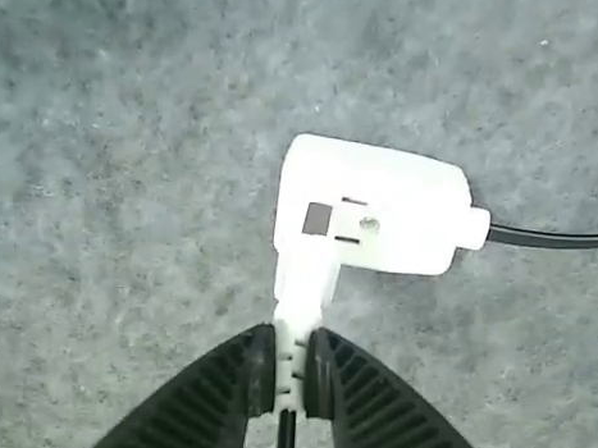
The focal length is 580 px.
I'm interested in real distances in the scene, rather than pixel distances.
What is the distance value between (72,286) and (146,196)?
4.6 cm

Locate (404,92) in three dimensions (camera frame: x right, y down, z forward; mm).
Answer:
(28, -35, 155)

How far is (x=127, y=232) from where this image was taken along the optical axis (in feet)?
0.611

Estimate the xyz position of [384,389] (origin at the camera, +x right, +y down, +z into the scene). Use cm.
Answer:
(1.6, 3.1, 10.7)

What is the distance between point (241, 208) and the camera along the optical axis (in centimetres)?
17.7

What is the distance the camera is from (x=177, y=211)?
18.1 cm

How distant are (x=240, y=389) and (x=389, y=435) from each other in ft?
0.100

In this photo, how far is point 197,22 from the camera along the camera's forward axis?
0.508 ft

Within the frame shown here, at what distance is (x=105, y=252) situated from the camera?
191mm

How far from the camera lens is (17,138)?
17.8 centimetres

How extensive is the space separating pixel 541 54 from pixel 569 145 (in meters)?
0.026

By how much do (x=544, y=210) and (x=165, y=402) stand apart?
118 millimetres

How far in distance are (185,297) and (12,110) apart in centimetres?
7.5

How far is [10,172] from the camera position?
0.601ft

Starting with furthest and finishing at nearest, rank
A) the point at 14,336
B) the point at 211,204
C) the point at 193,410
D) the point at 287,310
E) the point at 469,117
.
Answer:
the point at 14,336
the point at 211,204
the point at 469,117
the point at 287,310
the point at 193,410

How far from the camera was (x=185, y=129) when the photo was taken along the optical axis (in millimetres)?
168

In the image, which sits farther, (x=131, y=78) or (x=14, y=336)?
(x=14, y=336)

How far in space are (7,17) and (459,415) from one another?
0.612ft

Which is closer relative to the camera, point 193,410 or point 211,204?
point 193,410

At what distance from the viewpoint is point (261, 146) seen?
0.167 metres

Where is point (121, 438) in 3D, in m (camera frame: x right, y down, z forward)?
(-0.028, 0.034, 0.091)

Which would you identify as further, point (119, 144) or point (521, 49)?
point (119, 144)

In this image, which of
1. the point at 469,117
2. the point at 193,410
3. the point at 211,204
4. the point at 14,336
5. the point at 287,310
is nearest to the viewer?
the point at 193,410
